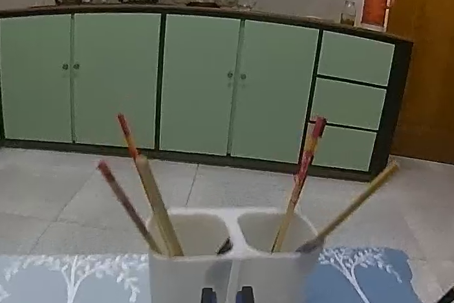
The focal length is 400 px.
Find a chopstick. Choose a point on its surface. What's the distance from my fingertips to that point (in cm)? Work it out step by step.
Where the fingertips would meet: pixel (224, 299), depth ~ 13.1 cm
Chopstick: pixel (388, 172), depth ~ 29.9 cm
Forward = object depth - fingertip depth = 29.9 - 13.1 = 16.8 cm
Right of the fingertips ~ 13.1 cm
Down from the fingertips ~ -5.3 cm
Total distance = sqrt(forward**2 + right**2 + down**2) = sqrt(16.8**2 + 13.1**2 + (-5.3)**2) = 22.0 cm
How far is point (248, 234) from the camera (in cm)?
38.0
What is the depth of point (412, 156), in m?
2.556
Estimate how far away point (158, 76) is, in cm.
185.7
